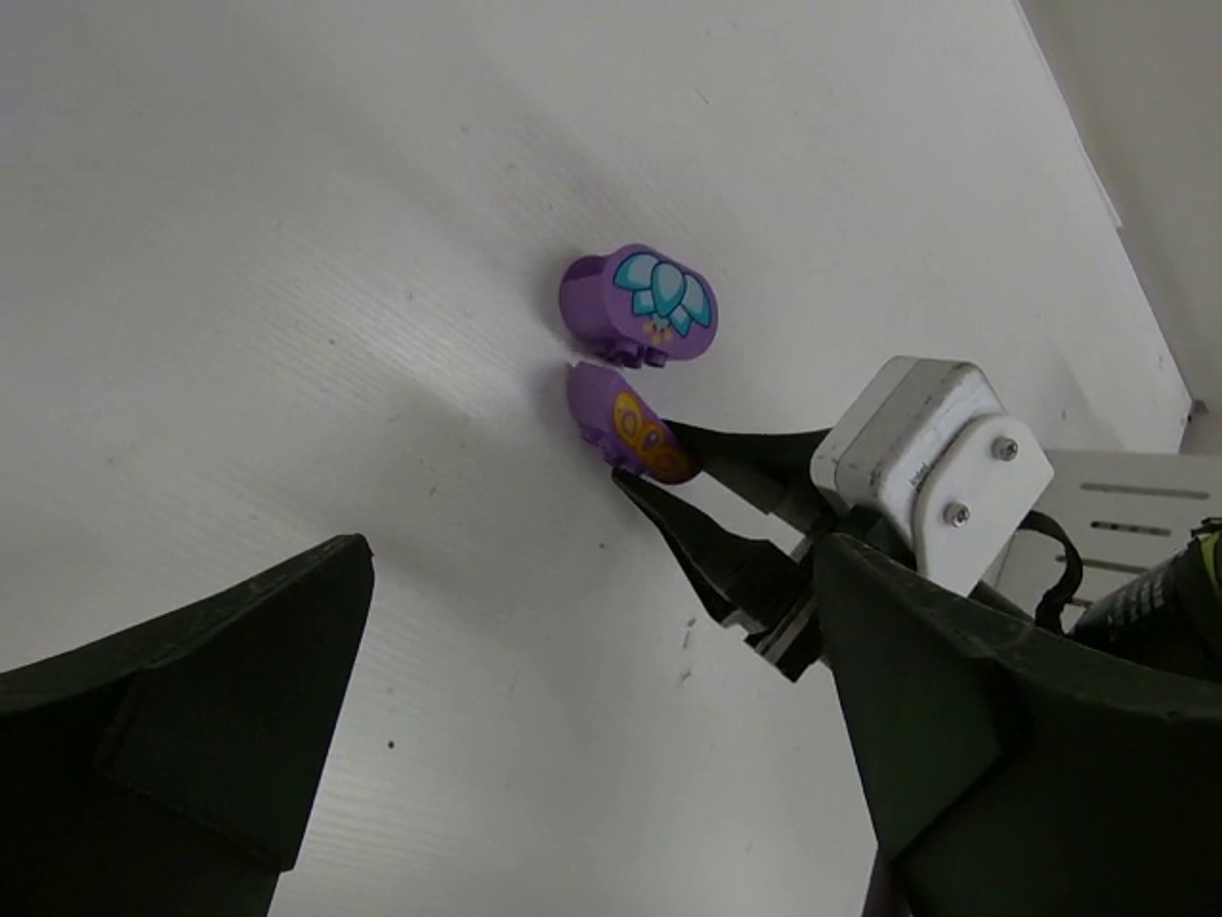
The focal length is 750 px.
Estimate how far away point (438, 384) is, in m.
0.282
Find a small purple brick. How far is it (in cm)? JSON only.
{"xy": [638, 306], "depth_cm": 29.5}
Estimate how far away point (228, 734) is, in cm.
9.7
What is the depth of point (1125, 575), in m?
0.503
